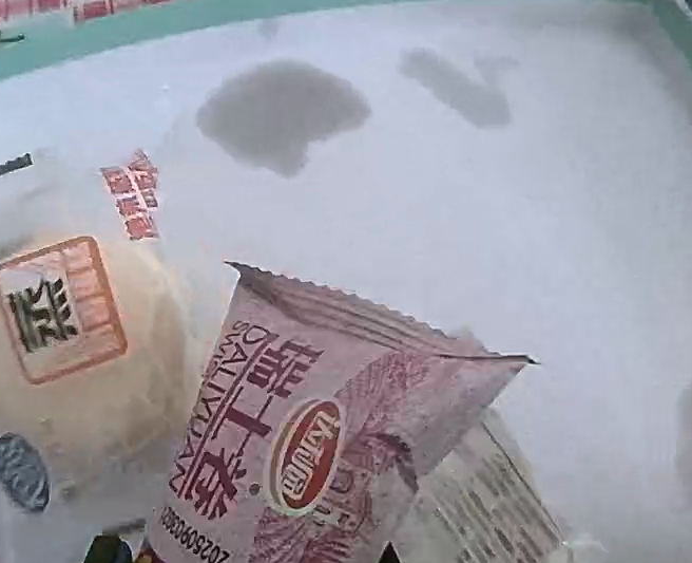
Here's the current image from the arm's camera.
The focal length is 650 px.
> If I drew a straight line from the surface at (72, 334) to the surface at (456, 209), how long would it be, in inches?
That's roughly 4.9 inches.
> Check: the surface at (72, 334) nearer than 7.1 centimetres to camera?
No
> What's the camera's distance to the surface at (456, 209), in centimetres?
Maybe 20.4 centimetres.
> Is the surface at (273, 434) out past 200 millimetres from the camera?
No
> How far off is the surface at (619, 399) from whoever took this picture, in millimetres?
Close to 187 millimetres.
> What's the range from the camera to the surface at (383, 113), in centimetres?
The camera is 21.6 centimetres from the surface at (383, 113).
